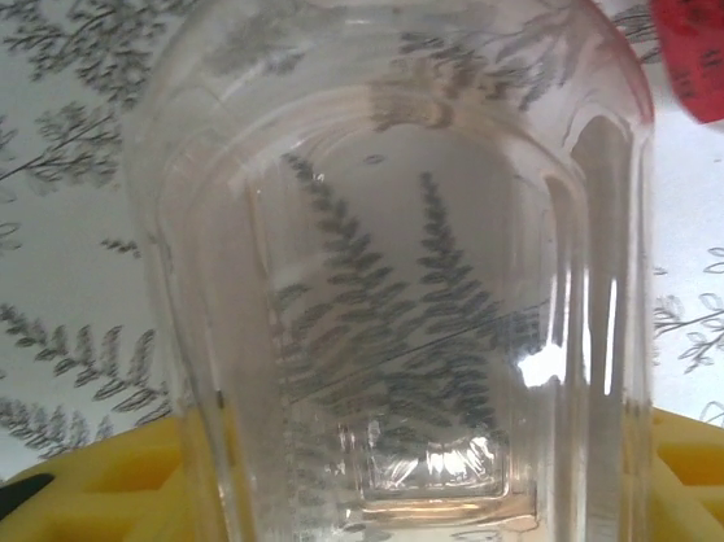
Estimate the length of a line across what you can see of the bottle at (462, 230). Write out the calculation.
Actual size: about 10.6 cm
Edges: (139, 230), (646, 230)
Apparent size = 646 - 139 = 507 px
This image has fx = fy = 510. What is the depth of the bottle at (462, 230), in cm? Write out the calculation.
Distance = focal length * actual size / apparent size = 510 * 10.6 / 507 = 10.7 cm
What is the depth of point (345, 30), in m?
0.10
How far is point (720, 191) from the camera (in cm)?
10.3
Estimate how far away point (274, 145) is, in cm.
10.3
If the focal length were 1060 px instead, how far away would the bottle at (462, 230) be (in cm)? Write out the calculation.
Distance = focal length * actual size / apparent size = 1060 * 10.6 / 507 = 22.2 cm
